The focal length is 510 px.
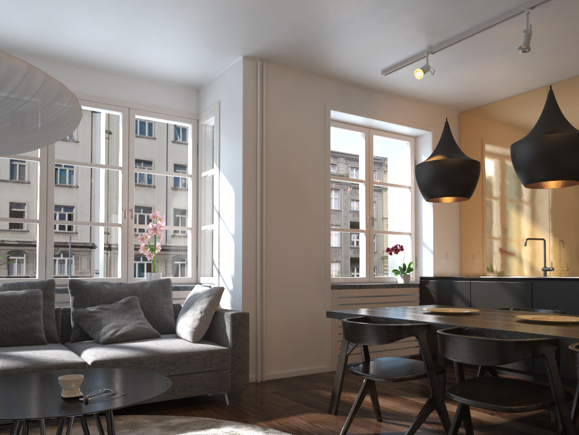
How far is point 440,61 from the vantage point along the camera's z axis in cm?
457

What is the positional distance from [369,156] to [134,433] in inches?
146

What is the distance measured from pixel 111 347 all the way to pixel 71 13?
2.39 meters

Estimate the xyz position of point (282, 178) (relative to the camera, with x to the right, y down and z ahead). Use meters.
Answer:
(-0.06, -0.34, 4.58)

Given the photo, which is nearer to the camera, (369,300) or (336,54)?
(336,54)

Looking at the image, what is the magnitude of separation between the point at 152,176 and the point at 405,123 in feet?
167

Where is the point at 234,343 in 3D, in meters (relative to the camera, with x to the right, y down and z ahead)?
(-0.39, 0.90, 3.54)

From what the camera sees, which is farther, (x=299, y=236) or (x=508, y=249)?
(x=508, y=249)

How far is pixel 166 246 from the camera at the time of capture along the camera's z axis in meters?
53.1

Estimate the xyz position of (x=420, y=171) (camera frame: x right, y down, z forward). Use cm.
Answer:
(84, -29, 327)

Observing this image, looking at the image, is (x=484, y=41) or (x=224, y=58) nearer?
(x=484, y=41)

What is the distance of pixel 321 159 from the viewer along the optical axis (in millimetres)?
4836

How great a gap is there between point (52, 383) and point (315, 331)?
9.34 feet

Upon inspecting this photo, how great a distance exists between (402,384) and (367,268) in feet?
4.92

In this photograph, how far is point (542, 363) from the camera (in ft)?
13.8

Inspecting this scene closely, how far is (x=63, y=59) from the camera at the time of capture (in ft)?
14.9

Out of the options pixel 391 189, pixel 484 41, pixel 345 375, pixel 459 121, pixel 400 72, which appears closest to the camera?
pixel 484 41

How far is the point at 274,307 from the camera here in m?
4.41

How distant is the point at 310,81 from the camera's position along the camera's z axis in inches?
191

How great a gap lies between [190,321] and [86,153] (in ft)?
183

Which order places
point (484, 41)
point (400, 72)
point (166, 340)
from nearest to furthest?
point (166, 340), point (484, 41), point (400, 72)

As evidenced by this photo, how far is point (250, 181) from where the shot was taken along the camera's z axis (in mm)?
4394

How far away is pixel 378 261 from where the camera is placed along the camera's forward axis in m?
59.7
